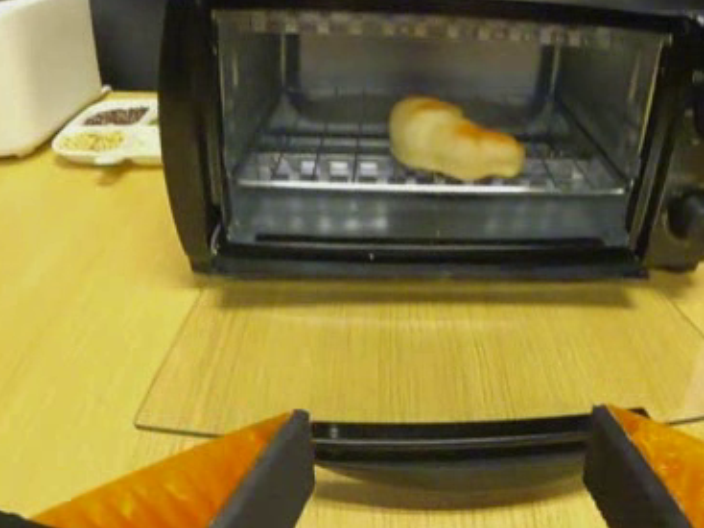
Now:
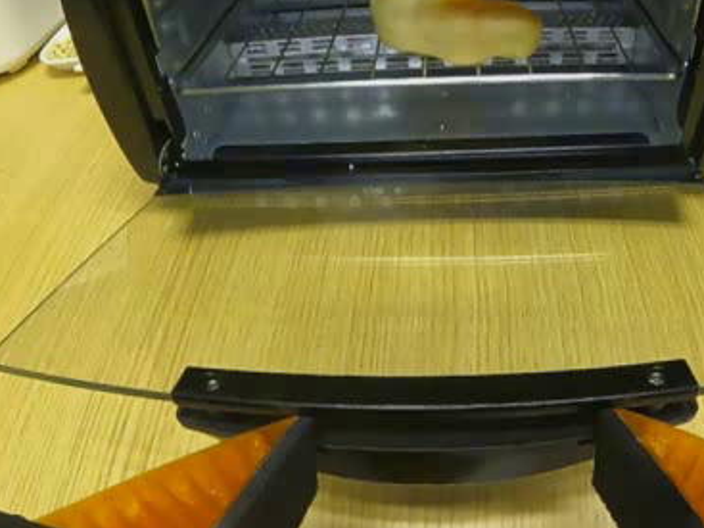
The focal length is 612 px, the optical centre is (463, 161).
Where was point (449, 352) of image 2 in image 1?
[460, 400]
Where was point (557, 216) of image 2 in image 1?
[532, 304]
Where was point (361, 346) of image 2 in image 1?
[387, 396]
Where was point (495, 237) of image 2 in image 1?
[485, 319]
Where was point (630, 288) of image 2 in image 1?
[595, 355]
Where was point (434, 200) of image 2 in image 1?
[431, 292]
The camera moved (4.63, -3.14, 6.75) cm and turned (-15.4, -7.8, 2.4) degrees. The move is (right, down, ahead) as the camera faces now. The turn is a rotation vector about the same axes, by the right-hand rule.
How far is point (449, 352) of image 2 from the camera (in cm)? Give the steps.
In image 1: (460, 400)
Lens distortion: too large to triangulate
Depth ≈ 22.4 cm
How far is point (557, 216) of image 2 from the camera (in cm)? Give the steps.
In image 1: (532, 304)
Lens distortion: too large to triangulate
Depth ≈ 28.5 cm
